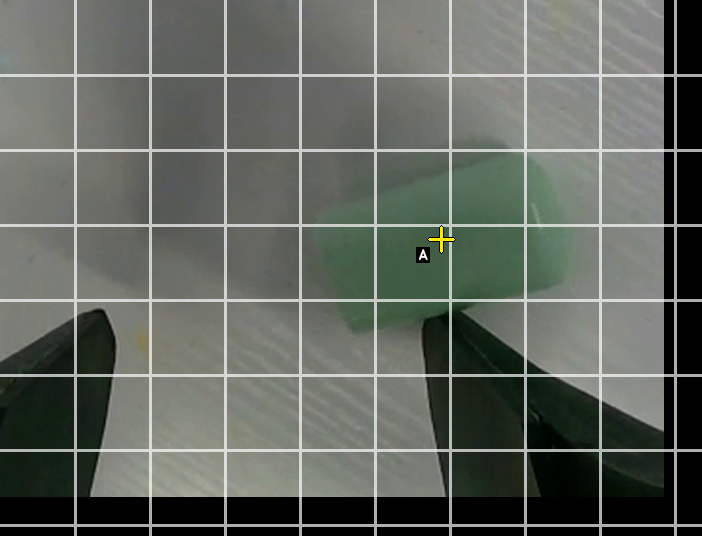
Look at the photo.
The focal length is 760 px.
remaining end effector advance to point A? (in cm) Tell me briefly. Close to 0.6 cm.
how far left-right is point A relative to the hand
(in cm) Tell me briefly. 3.2 cm right.
